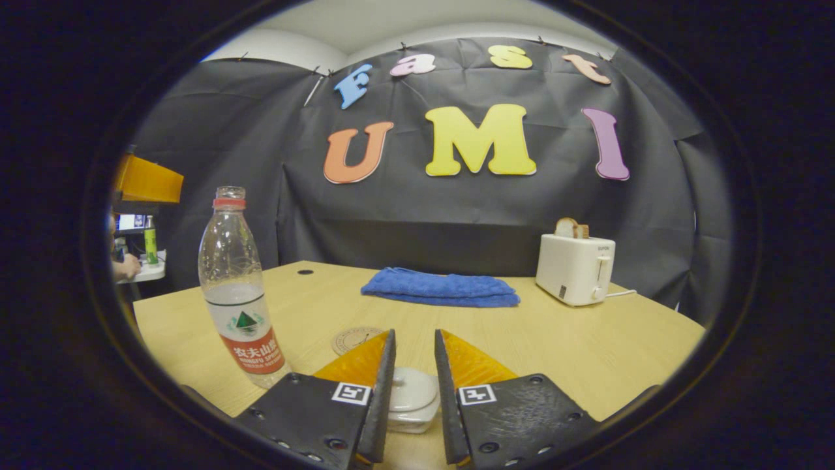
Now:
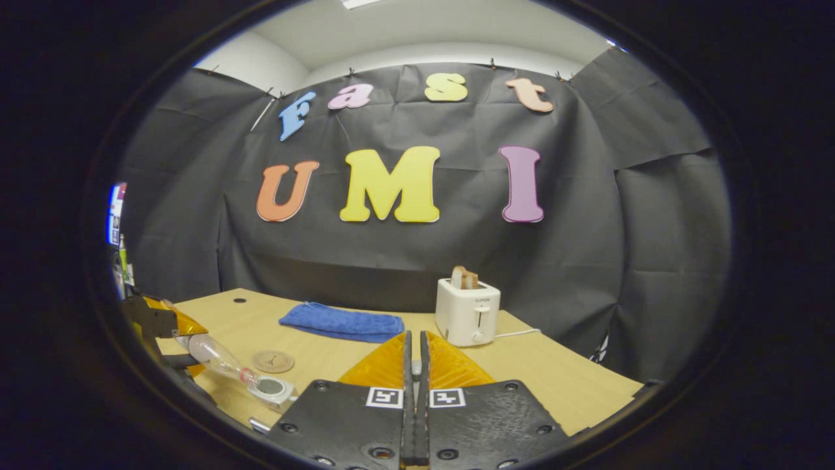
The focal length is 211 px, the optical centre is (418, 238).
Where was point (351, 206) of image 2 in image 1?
[438, 160]
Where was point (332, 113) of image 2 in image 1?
[397, 80]
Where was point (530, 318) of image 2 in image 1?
[621, 282]
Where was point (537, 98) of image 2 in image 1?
[594, 72]
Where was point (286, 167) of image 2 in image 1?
[355, 130]
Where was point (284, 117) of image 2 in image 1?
[340, 89]
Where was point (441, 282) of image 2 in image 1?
[546, 236]
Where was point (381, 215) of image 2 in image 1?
[473, 168]
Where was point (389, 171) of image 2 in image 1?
[476, 125]
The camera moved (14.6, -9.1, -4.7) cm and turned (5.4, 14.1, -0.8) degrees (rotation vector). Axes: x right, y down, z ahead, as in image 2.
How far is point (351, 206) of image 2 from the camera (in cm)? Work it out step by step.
Same point in image 1: (438, 160)
Lens distortion: too large to triangulate
Depth ≈ 70.9 cm
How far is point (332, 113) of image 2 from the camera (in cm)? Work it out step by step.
Same point in image 1: (397, 80)
Lens distortion: too large to triangulate
Depth ≈ 74.2 cm
